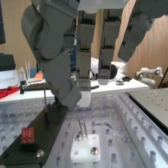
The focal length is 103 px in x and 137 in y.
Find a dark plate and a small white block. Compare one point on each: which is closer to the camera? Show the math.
Dark plate: pixel (45, 129), depth: about 19.3 cm
Small white block: pixel (80, 151), depth: about 13.8 cm
Comparison: 13.8 < 19.3
Answer: small white block
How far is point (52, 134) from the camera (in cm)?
17.8
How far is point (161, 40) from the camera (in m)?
2.46
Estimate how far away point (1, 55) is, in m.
1.11
